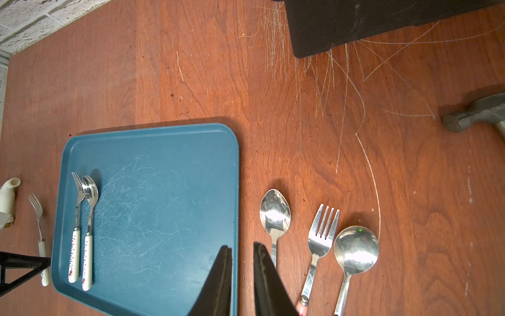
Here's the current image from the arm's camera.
From the jaws, how far left or right is the fork @ 319,241? No need to be exact.
Answer: right: 0.08 metres
From the jaws, how far left or right is the spoon @ 356,244? No need to be exact.
Answer: right: 0.10 metres
From the jaws, how far left or right is the blue tray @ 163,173? No need to be exact.
Answer: left: 0.13 metres
